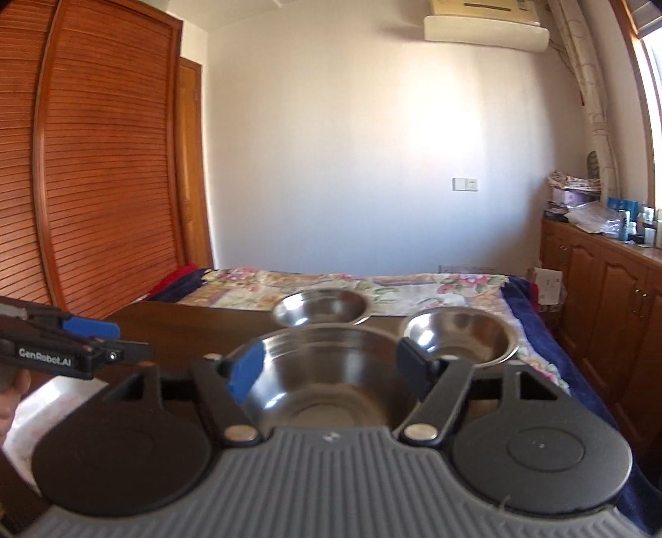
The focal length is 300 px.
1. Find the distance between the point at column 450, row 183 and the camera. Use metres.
1.862 m
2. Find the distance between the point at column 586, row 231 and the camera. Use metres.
1.172 m
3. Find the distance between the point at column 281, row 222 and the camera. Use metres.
2.218 m
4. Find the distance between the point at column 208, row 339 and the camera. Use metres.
0.398 m
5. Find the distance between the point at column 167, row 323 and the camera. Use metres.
0.450 m
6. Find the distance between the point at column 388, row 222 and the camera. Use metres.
2.037 m
